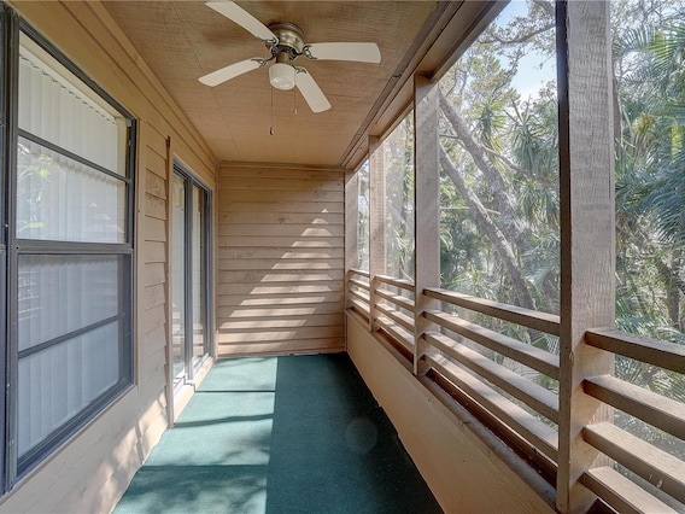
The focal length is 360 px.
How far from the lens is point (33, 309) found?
4.45 ft

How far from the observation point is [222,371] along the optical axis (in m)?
3.96

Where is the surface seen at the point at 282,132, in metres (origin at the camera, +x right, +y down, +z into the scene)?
(-0.53, -1.13, 3.31)

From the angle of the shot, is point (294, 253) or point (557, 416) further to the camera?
point (294, 253)

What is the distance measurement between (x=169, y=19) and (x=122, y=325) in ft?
5.16

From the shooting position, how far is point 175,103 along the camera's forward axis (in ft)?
8.90

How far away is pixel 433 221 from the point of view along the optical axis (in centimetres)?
219

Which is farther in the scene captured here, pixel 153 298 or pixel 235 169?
pixel 235 169

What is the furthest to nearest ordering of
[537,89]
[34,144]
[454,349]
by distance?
[537,89]
[454,349]
[34,144]

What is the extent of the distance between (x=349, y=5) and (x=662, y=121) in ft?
4.42

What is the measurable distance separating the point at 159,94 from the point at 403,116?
1.70 m

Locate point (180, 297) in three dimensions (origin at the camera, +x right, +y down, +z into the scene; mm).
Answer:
(-1420, 355, 3257)

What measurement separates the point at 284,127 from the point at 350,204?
158 cm

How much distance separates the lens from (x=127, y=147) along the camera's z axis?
2091 millimetres

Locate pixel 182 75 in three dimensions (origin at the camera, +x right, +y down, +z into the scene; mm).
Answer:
(-984, -1123, 2291)

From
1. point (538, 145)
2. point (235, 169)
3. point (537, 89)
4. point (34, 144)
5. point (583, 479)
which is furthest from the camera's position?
point (235, 169)

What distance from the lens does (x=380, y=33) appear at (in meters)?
1.80

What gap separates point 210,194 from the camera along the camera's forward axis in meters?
4.12

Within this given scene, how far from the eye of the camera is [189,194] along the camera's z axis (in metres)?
3.43

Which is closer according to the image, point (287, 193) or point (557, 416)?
point (557, 416)

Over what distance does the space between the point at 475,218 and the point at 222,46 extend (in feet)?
8.51

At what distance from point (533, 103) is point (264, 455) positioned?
319cm

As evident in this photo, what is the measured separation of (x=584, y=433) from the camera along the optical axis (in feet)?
3.22
